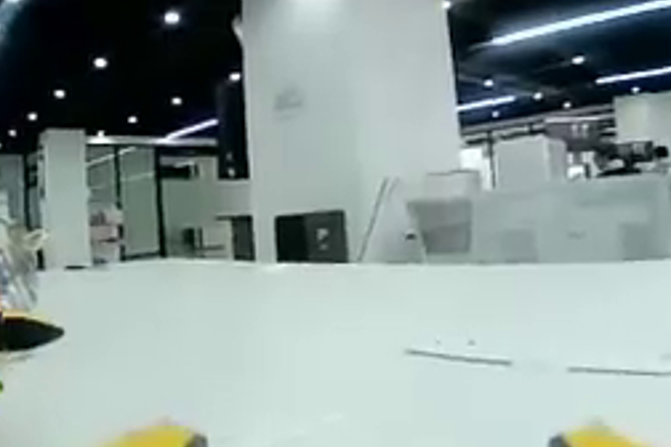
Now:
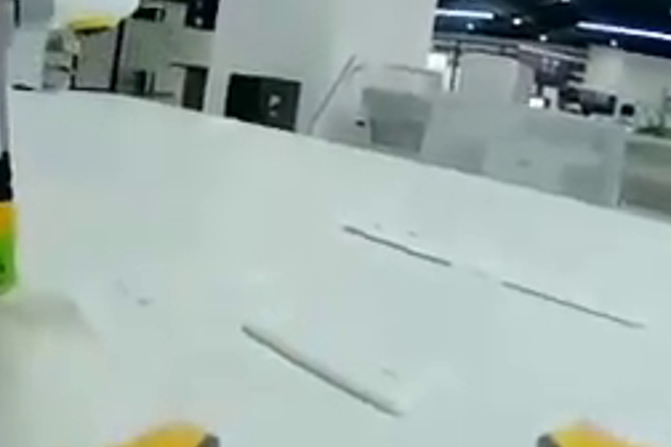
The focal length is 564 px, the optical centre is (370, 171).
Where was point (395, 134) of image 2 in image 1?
[446, 240]
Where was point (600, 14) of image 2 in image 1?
[614, 65]
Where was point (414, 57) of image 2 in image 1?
[446, 159]
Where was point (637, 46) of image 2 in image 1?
[659, 85]
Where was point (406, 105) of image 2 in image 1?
[448, 208]
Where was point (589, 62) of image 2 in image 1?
[617, 115]
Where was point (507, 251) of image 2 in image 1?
[566, 334]
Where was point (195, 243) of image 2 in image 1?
[264, 397]
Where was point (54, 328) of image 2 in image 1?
out of view
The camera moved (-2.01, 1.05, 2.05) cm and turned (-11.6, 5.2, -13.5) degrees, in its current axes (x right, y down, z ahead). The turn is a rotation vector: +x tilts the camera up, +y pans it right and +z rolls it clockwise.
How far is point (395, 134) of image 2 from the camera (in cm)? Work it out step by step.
Same point in image 1: (446, 240)
Lens distortion: small
Without the rotation = (446, 240) rotated by (11.6, -5.2, 13.5) degrees = (390, 136)
Parallax in x = 390 - 395 = -5 px, too small to triangulate
Depth by eye ≈ 266.0 cm
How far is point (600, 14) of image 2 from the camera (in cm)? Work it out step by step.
Same point in image 1: (614, 65)
Lens distortion: too large to triangulate
Depth by eye ≈ 476.7 cm
